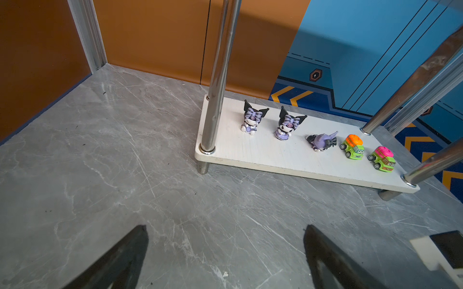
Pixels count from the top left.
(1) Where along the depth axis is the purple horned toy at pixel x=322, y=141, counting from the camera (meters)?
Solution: 0.340 m or so.
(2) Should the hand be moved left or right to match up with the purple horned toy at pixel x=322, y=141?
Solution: Right, judging by the image.
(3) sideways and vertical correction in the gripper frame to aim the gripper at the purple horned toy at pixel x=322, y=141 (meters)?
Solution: Move 0.201 m to the right and 0.066 m down.
